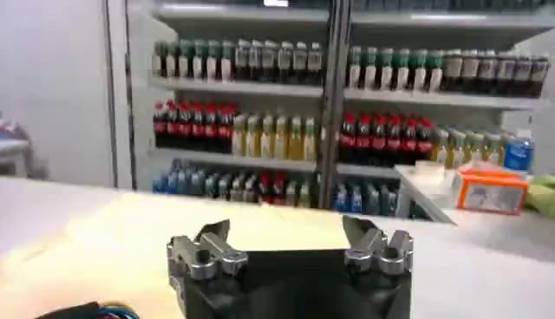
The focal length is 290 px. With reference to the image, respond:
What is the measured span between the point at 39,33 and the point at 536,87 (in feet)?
10.274

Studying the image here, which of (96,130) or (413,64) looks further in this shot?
(96,130)

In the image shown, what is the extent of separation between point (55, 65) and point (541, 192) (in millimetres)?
2907

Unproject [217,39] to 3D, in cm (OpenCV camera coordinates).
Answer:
(-37.5, -73.9, 168.3)

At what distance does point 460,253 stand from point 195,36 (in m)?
1.707

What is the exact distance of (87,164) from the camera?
7.530 feet

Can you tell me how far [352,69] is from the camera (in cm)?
133.5

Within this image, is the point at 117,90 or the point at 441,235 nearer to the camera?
the point at 441,235

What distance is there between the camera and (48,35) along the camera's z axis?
212.0 cm

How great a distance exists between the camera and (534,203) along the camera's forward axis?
74.7 cm

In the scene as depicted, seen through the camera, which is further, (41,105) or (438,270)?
(41,105)

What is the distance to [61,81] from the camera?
2.178 meters

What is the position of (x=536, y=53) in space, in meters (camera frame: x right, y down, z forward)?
(1.327, -0.580, 1.479)

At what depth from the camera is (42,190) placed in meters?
0.685

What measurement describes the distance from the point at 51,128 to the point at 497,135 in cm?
300.2

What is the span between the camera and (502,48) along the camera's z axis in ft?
4.970

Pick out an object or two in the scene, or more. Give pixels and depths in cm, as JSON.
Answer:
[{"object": "cream fabric", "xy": [129, 243], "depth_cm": 48.8}]

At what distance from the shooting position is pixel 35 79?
2.201m
